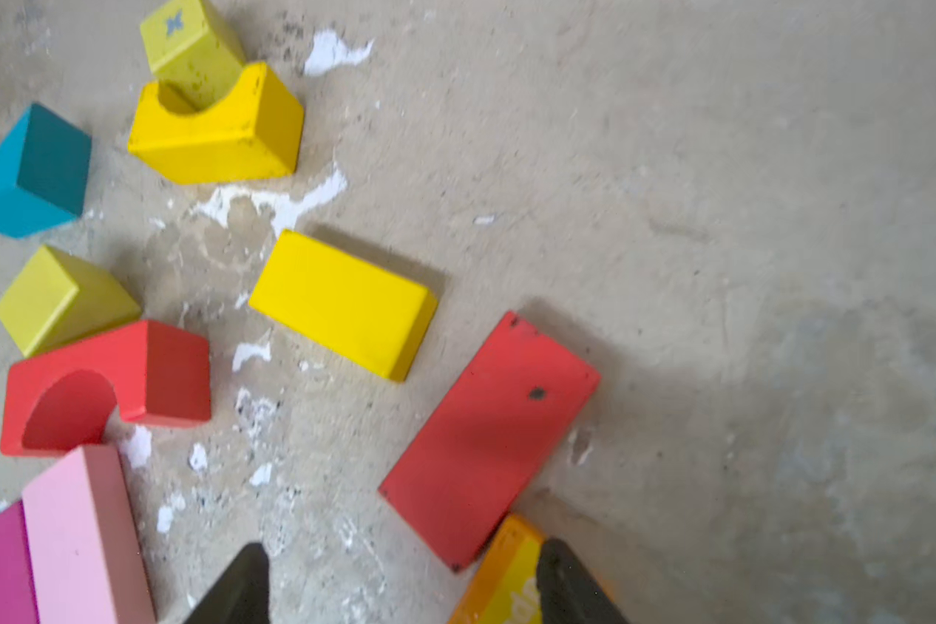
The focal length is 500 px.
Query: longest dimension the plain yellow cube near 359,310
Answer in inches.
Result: 2.3 inches
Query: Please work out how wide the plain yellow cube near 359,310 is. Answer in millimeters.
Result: 28 millimeters
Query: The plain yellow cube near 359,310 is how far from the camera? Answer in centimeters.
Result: 15.5 centimeters
